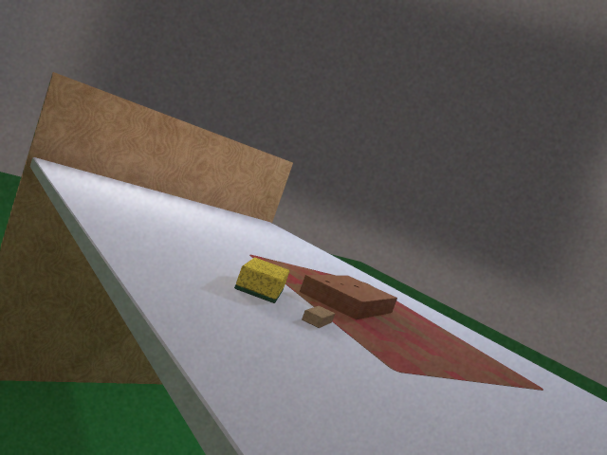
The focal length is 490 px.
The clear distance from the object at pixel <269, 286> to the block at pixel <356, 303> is 43 mm.
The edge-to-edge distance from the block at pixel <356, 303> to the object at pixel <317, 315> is 81 mm.
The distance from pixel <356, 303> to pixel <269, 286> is 161 mm.
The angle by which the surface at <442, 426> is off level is 0°.
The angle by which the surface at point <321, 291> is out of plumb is 0°.
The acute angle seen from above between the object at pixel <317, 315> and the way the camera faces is 21°.
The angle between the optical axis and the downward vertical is 85°.
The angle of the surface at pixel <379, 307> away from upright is 0°.
